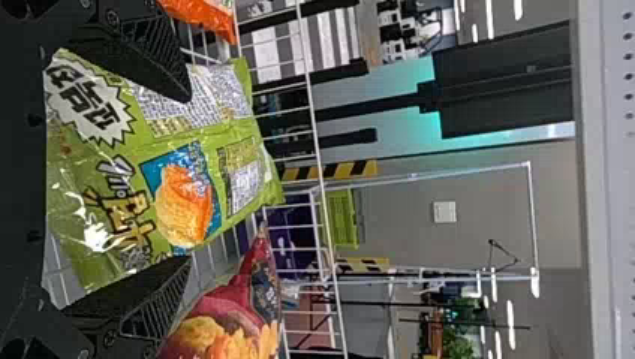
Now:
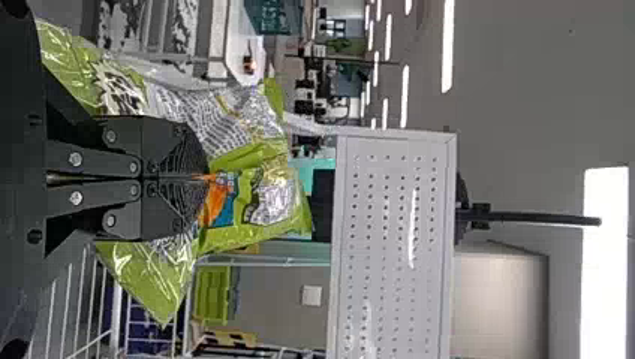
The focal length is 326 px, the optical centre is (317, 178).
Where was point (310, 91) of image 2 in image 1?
[395, 13]
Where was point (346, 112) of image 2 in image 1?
[439, 28]
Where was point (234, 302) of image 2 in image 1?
[362, 226]
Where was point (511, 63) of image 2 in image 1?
out of view
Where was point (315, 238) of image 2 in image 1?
[447, 135]
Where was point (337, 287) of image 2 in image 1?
[598, 61]
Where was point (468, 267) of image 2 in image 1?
out of view
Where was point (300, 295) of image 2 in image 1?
[431, 213]
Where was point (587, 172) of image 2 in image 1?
out of view
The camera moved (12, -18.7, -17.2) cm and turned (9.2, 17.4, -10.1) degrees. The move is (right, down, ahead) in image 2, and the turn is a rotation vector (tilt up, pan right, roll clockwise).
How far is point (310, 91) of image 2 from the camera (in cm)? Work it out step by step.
In image 1: (395, 13)
Lens distortion: small
Without the rotation = (395, 13) rotated by (-9.2, -17.4, 10.1) degrees = (314, 85)
Parallax in y = 85 − 91 = -6 px, too small to triangulate
Depth by eye ≈ 935.5 cm
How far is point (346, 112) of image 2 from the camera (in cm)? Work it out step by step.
In image 1: (439, 28)
Lens distortion: small
Without the rotation = (439, 28) rotated by (-9.2, -17.4, 10.1) degrees = (348, 108)
Parallax in y = 108 − 112 = -4 px, too small to triangulate
Depth by eye ≈ 924.0 cm
